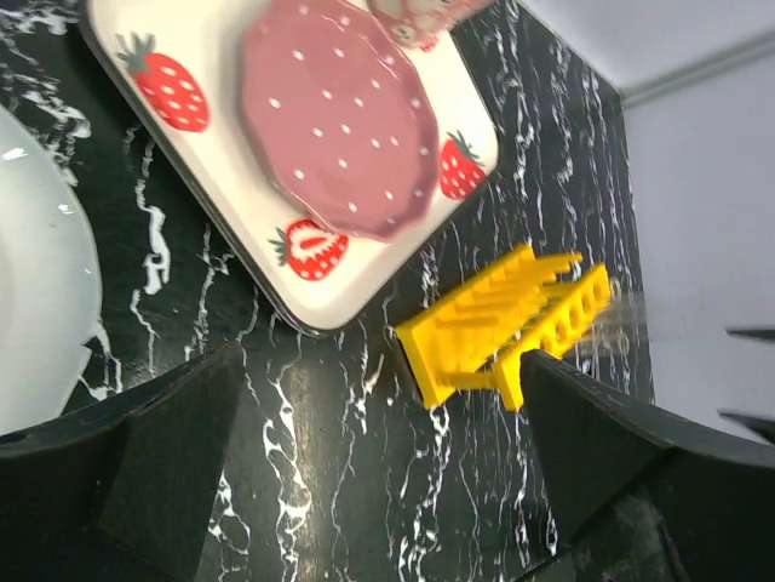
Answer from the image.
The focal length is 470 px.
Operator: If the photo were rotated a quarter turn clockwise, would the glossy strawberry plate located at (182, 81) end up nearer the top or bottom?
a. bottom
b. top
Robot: b.
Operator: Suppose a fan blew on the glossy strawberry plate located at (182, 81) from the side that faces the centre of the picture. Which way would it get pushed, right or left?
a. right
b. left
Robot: b.
